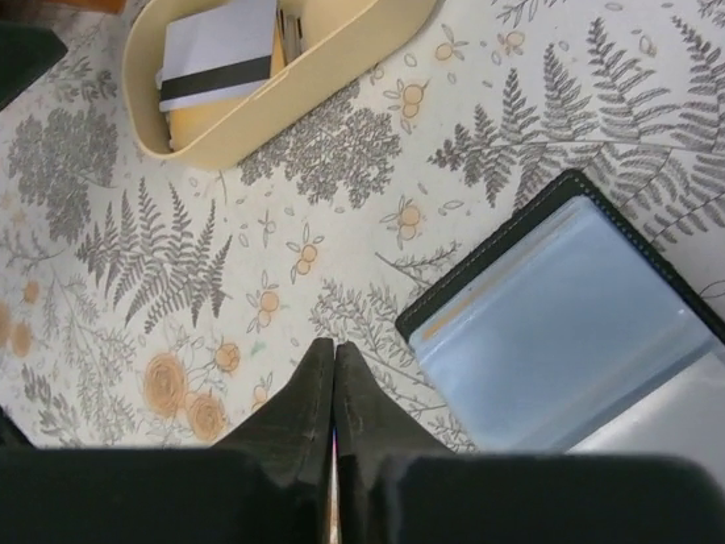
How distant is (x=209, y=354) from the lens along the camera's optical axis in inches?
13.09

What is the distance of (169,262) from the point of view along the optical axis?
0.36m

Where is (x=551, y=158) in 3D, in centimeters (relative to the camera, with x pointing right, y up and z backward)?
(7.9, 4.7, -24.2)

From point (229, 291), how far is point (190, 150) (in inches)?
3.26

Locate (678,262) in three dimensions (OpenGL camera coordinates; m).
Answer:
(0.117, 0.003, -0.215)

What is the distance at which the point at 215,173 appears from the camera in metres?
0.34

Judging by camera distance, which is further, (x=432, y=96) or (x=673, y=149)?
(x=432, y=96)

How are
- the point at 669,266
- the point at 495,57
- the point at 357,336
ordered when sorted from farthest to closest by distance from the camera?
the point at 357,336 → the point at 495,57 → the point at 669,266

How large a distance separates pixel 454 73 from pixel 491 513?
0.26m

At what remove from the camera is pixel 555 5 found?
0.812 feet

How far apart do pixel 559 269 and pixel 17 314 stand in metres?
0.42

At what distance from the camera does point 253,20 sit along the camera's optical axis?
298mm

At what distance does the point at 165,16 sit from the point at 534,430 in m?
0.30

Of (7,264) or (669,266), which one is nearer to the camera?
(669,266)

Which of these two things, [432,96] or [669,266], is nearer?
[669,266]

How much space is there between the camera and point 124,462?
33mm

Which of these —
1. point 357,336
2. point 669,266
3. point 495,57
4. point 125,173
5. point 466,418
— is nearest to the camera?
point 669,266

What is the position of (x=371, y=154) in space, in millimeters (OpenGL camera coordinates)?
(4, 59, -287)

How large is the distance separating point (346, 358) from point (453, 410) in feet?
0.42

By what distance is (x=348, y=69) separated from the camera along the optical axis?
279 mm

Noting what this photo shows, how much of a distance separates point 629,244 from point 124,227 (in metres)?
0.31

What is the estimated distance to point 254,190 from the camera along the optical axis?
1.069 feet

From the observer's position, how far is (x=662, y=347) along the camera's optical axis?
0.20 meters
